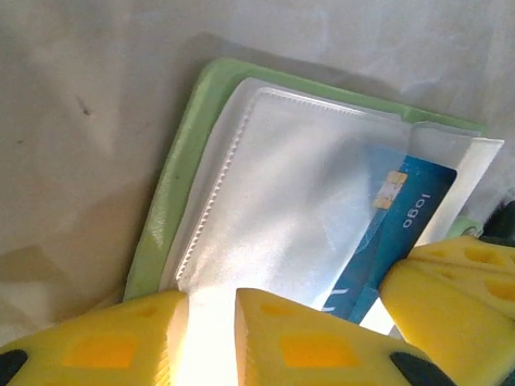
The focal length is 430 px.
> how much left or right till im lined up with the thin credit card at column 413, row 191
right 58 millimeters
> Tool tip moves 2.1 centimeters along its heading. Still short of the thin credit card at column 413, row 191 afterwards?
yes
